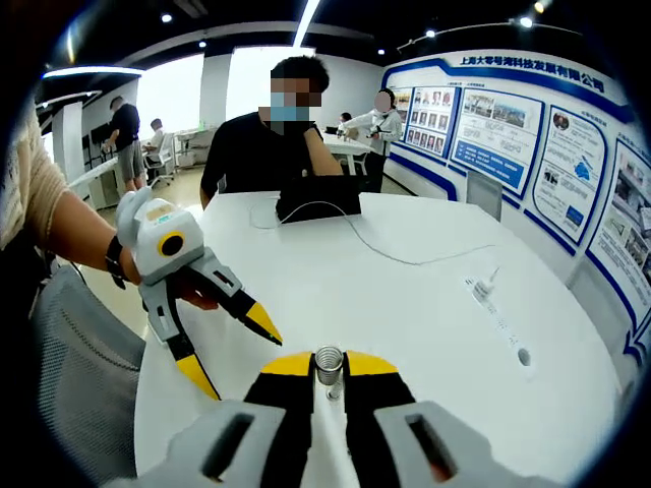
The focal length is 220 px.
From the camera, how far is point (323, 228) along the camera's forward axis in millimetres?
508

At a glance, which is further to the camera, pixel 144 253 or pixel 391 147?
pixel 391 147

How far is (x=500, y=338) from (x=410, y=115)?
12.355ft

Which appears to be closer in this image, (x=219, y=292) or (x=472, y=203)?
(x=219, y=292)

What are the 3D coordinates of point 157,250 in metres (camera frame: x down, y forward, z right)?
(0.000, 0.138, -0.145)

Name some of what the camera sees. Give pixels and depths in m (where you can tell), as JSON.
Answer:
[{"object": "blue wall band", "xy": [529, 77]}, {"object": "wall posters", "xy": [486, 131], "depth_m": 1.605}]

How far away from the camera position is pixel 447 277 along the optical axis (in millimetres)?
403

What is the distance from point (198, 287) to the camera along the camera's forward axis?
0.671 ft

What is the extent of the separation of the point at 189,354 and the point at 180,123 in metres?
4.882

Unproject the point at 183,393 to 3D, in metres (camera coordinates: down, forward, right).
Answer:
(0.167, 0.164, -0.170)

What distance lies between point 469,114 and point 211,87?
4436mm

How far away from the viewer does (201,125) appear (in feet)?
10.629

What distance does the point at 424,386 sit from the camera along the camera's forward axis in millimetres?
212

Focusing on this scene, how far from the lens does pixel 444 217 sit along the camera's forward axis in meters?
0.674

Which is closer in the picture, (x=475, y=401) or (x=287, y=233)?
(x=475, y=401)

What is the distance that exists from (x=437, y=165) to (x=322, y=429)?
3.158 metres

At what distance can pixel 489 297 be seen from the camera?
1.171 ft

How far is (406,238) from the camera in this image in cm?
51.2
